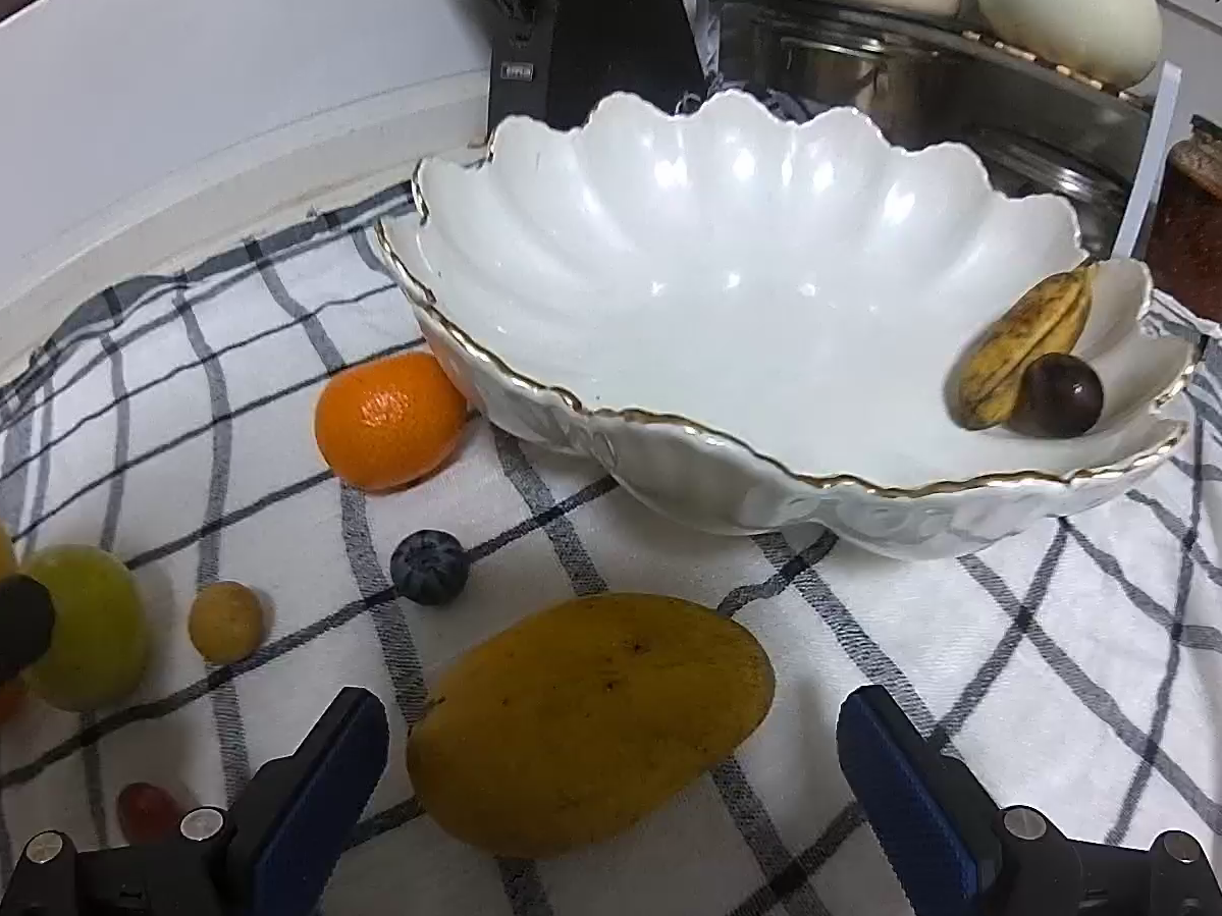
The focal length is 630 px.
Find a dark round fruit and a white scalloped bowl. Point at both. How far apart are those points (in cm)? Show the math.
Dark round fruit: pixel (429, 563), depth ≈ 16.0 cm
White scalloped bowl: pixel (735, 306), depth ≈ 25.7 cm
Difference across the image ≈ 14.4 cm
Depth difference = 25.7 - 16.0 = 9.7 cm
Distance = √(difference across the image² + depth difference²) = √(14.4² + 9.7²) = 17.4 cm
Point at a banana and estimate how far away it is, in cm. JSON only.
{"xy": [1047, 320], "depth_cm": 18.1}
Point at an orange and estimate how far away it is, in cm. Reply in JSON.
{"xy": [389, 421], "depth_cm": 17.0}
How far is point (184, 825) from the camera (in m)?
0.06
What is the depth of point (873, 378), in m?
0.22
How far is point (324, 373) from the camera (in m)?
0.24
